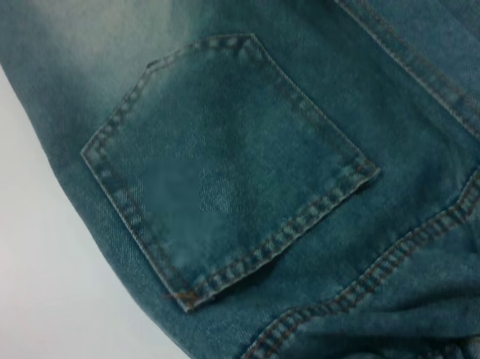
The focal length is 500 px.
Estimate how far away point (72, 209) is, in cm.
27.3
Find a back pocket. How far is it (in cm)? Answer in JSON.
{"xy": [227, 165], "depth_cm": 25.8}
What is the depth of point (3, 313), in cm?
26.3
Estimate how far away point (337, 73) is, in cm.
26.5
